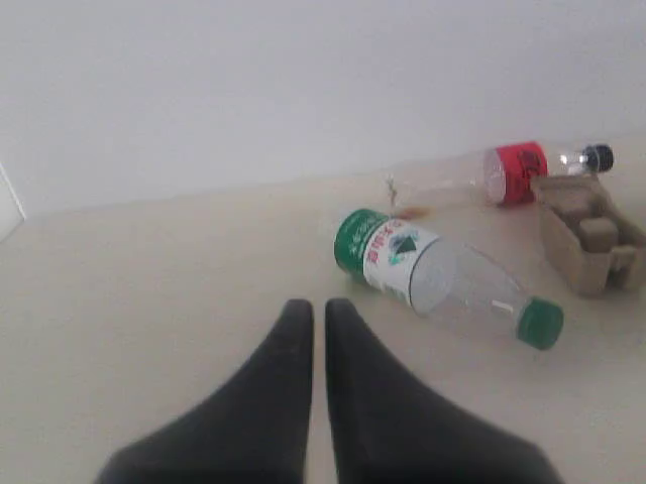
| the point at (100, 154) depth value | 27.0 in |
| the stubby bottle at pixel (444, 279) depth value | 14.6 in |
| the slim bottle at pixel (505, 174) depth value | 21.2 in |
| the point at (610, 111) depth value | 26.1 in |
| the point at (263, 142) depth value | 26.8 in |
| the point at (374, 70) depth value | 24.9 in |
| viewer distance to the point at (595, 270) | 15.5 in |
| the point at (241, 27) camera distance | 23.8 in |
